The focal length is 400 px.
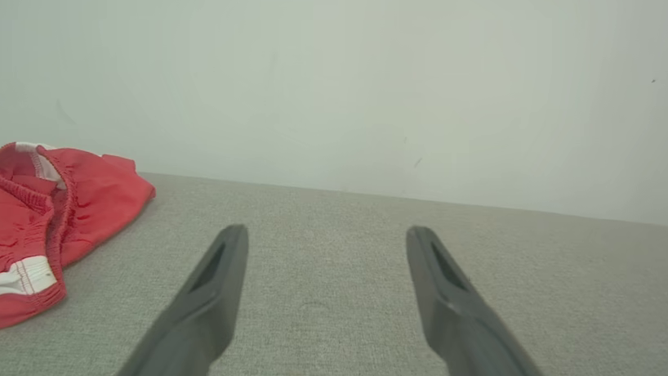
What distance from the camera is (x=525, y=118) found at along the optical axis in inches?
27.43

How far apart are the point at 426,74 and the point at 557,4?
224 mm

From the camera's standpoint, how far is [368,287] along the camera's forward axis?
0.317 metres

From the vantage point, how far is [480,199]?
75.0 cm

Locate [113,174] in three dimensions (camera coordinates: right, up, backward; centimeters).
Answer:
(-22.0, 1.4, -38.2)

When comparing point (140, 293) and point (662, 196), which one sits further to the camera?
point (662, 196)

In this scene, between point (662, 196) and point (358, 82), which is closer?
point (358, 82)

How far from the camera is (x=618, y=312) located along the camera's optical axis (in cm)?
34.6

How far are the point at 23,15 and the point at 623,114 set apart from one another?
0.985 metres

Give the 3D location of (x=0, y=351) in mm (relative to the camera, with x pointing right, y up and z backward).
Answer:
(-200, -98, -217)

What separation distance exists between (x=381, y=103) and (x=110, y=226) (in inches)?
17.97

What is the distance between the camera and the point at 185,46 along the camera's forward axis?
23.02 inches

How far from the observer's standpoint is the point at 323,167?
27.11 inches

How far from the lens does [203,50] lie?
59.1 cm

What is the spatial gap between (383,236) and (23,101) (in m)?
0.595

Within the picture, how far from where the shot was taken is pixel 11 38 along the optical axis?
0.549 metres

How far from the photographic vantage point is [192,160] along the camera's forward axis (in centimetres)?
65.5

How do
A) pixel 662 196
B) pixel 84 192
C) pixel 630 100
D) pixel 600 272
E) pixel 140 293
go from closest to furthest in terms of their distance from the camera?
pixel 140 293 → pixel 84 192 → pixel 600 272 → pixel 630 100 → pixel 662 196

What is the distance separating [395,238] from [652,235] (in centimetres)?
41.6

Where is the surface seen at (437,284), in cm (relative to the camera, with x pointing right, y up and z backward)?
(2.2, -2.1, -8.6)

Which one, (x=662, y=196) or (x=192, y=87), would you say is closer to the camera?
(x=192, y=87)

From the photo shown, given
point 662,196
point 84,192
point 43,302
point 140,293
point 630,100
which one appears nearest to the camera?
point 43,302

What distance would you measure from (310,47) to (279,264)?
1.297ft
